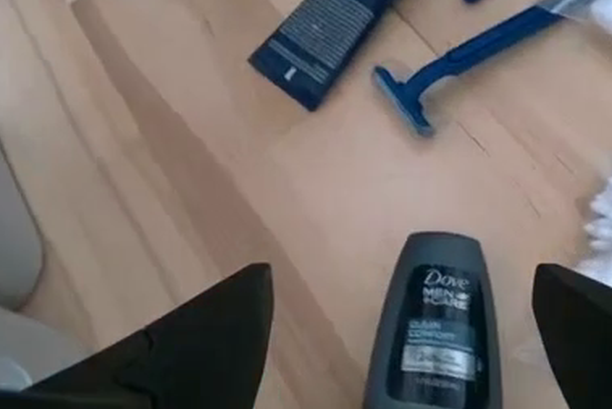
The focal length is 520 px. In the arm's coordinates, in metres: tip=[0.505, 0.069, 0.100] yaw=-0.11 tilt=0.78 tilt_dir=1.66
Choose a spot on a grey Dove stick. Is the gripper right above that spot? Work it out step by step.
Grey Dove stick: at (428, 345)
Spot straight below the gripper: (432, 341)
Error right in the picture ≈ -0.001 m
Error up in the picture ≈ -0.001 m
Picture right, in the arm's axes = (cos(yaw), sin(yaw)) = (cos(-0.11), sin(-0.11)) = (0.994, -0.110)
Picture up, in the arm's axes = (-sin(yaw), cos(yaw)) = (0.110, 0.994)
Move = error right × picture right + error up × picture up = -0.001 × (0.994, -0.110) + (-0.001) × (0.110, 0.994) = (-0.001, -0.001) m
Goal = tip + move = (0.505, 0.069) + (-0.001, -0.001) = (0.504, 0.068) m
Distance to move = √((-0.001)² + (-0.001)²) = 0.001 m
Lined up (within 0.02 m)? 0.001 < 0.02, so yes
